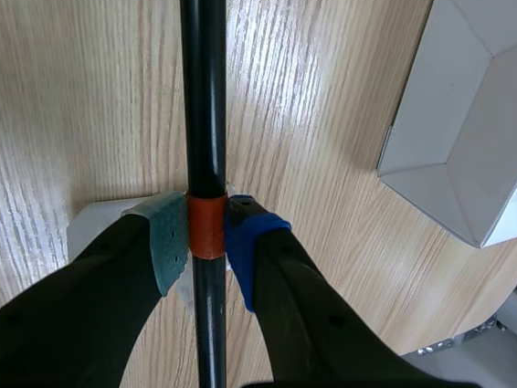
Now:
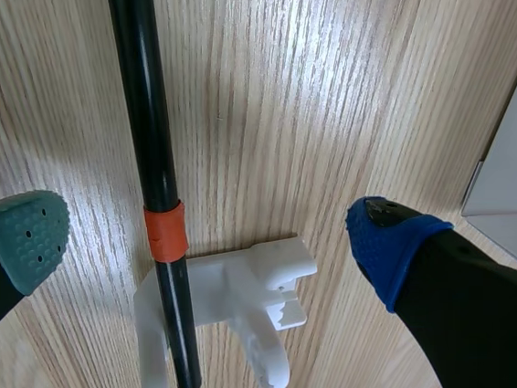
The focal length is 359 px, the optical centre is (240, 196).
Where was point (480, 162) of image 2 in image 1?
[390, 127]
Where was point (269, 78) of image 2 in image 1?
hidden
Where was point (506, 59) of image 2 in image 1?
[406, 31]
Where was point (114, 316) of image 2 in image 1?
[48, 258]
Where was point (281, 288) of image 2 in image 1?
hidden
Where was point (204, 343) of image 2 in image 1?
hidden
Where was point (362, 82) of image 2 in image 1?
[282, 37]
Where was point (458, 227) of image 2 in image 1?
[376, 190]
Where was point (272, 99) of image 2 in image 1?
hidden
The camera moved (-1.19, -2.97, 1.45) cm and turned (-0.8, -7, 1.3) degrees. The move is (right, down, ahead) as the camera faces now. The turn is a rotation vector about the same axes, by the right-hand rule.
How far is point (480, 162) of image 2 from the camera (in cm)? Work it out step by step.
Same point in image 1: (390, 127)
Lens distortion: small
With the camera's turn undone = (390, 127) rotated by (0.8, 7, -1.3) degrees = (443, 113)
Disparity in y = 113 − 162 = -49 px
Pixels from centre = 113 − 196 = -83 px
Depth = (focal length × move down − pixels from centre × move ahead) / disparity = (359 × (-2.97) − (-83) × 1.45) / (-49) = (-1066.23 − (-120.35)) / (-49) = -945.88 / (-49) = 19.3 cm
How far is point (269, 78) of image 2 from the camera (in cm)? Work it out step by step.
Same point in image 1: hidden, so can't triangulate
Estimated depth ≈ 13.2 cm
